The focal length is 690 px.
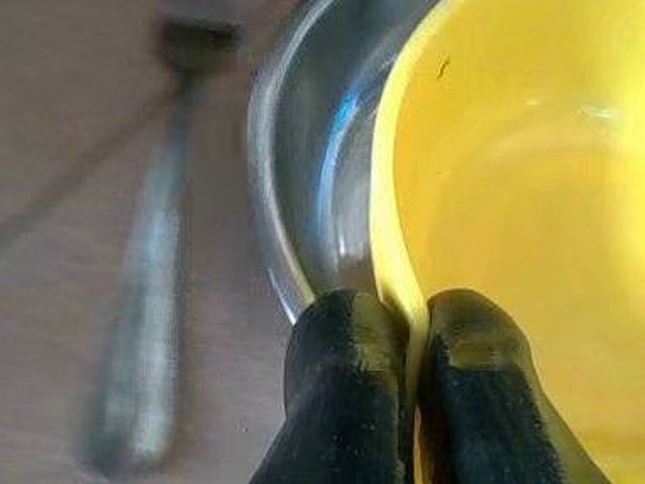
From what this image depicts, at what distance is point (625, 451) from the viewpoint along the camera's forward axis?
134 millimetres

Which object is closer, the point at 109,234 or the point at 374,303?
the point at 374,303

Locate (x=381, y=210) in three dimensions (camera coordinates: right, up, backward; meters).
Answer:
(0.009, 0.005, -0.103)

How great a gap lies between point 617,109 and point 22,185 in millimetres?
142

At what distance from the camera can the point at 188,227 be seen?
162 millimetres

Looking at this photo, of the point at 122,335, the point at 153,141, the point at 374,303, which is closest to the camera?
the point at 374,303

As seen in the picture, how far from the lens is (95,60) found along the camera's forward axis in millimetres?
193

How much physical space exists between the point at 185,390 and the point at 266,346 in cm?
1.9

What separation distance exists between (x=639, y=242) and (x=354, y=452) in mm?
123

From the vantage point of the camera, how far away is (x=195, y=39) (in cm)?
20.3

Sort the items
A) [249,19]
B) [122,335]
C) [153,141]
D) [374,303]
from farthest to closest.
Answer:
[249,19]
[153,141]
[122,335]
[374,303]

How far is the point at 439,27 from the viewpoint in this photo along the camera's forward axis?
0.117 meters

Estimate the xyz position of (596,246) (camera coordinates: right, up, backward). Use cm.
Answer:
(6.4, -0.1, -15.6)

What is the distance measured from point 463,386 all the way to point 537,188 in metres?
0.098

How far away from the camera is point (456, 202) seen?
0.150m

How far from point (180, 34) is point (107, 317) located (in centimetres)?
9.6

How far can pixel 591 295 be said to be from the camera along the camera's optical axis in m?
0.150

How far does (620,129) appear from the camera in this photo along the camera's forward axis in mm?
165

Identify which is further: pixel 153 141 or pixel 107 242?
pixel 153 141

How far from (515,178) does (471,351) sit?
89 mm

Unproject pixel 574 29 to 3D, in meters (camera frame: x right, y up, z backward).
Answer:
(0.055, 0.046, -0.149)

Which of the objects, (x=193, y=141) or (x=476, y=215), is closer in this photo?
(x=476, y=215)

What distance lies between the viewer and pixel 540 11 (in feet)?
0.461
